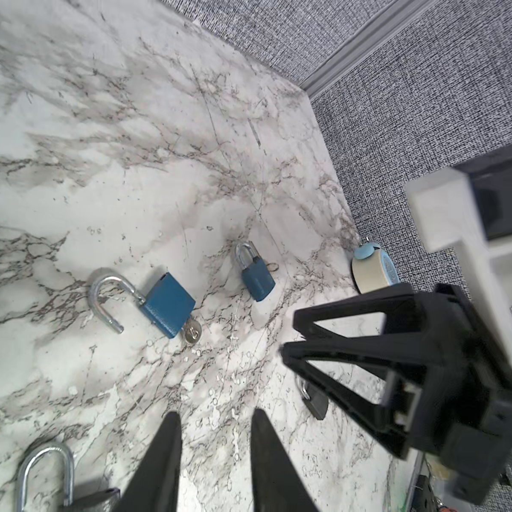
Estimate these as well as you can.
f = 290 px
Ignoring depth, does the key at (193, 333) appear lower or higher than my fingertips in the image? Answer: higher
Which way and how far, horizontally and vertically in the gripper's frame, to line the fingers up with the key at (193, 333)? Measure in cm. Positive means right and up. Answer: (-1.5, -7.5)
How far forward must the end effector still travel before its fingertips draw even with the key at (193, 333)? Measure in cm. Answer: 13.6
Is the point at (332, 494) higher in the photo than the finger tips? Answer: no
